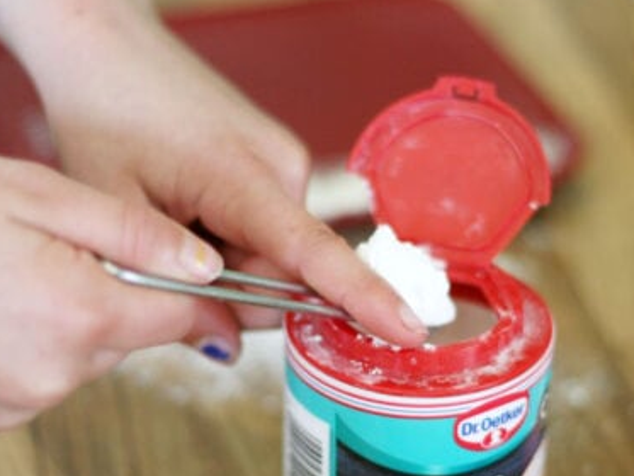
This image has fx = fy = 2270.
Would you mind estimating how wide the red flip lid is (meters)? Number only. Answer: 0.046
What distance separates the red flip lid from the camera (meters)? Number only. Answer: 0.567
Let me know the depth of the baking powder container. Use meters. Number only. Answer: 0.520
